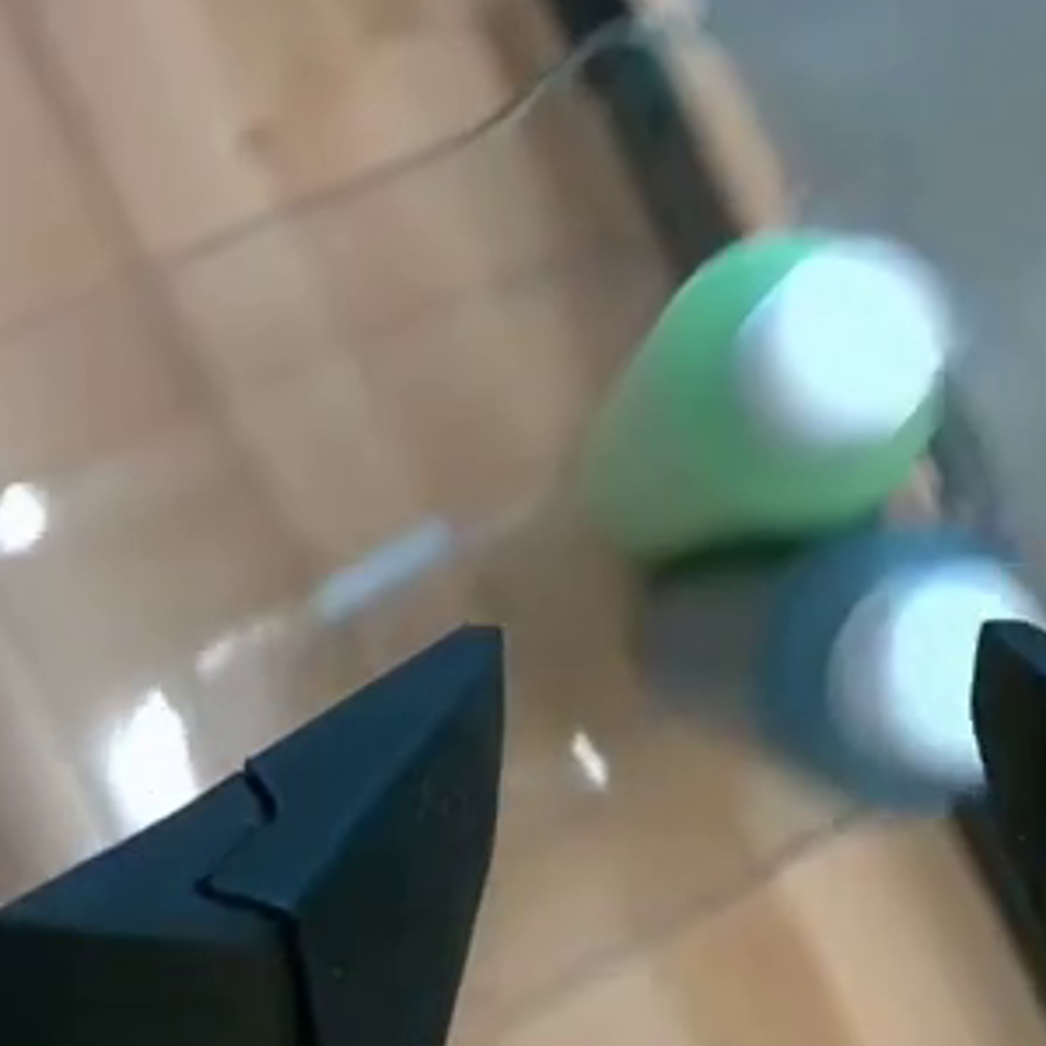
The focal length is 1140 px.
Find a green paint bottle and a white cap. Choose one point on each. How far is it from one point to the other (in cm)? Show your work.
Green paint bottle: at (760, 428), depth: about 17.7 cm
White cap: at (848, 334), depth: about 16.3 cm
Offset in the image plane: about 1.7 cm
Depth offset = 17.7 - 16.3 = 1.4 cm
Total distance = sqrt(offset in the image plane^2 + depth offset^2) = sqrt(1.7^2 + 1.4^2) = 2.2 cm
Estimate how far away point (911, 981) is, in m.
0.321
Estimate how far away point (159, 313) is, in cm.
30.6
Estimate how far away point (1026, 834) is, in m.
0.096
